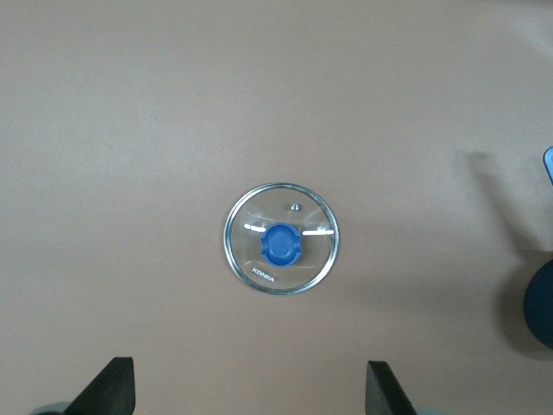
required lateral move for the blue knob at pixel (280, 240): Right
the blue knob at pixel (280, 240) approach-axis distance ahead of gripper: 38.2 cm
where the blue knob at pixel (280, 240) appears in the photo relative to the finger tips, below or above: Above
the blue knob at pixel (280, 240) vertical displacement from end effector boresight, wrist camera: Up: 2.0 cm
